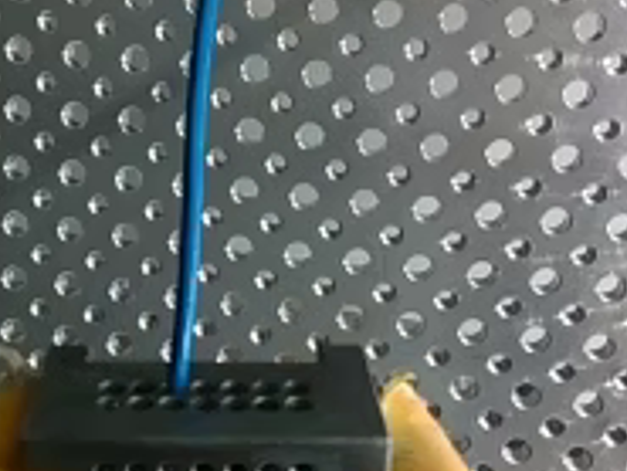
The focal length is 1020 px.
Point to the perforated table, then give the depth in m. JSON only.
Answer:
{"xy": [621, 289], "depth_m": 0.344}

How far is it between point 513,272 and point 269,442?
23.3 cm

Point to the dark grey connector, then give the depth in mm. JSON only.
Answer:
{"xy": [205, 432], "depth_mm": 123}

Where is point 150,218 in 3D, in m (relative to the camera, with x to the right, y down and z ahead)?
(-0.056, -0.006, 0.346)

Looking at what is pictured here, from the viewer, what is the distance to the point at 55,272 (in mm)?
352

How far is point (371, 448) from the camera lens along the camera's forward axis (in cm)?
12.2

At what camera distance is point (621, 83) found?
32.9 cm

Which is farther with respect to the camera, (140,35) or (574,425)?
(574,425)

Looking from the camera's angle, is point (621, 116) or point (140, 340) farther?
point (140, 340)

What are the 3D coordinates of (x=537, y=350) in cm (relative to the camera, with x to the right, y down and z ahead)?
(7.4, 3.9, 35.0)

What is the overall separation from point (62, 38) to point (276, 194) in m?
0.09

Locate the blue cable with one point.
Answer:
(201, 150)

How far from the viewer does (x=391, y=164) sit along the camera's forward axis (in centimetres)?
33.8

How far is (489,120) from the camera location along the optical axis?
0.33 m

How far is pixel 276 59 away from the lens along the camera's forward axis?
1.090ft

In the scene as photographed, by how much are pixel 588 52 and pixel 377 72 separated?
0.206 feet

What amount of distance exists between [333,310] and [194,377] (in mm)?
217

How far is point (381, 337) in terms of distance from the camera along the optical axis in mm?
351

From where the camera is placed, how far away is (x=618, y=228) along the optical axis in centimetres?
34.4
